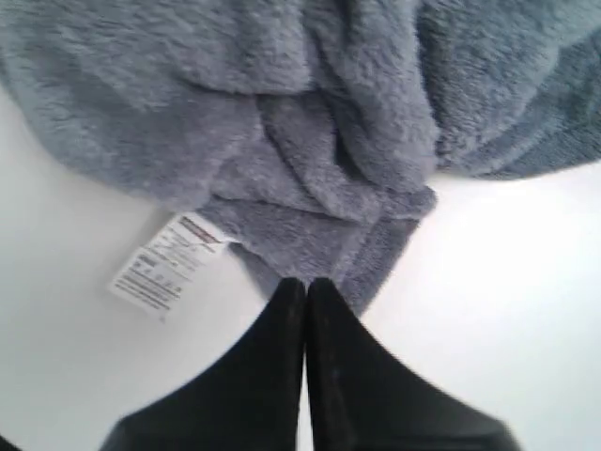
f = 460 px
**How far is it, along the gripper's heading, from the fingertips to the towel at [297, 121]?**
89 mm

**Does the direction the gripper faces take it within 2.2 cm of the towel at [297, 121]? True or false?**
False

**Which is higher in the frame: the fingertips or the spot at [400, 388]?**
The fingertips

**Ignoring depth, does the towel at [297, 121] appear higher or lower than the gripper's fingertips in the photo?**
Higher

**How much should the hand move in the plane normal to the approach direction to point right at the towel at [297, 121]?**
Left by 1 mm, then up by 40 mm

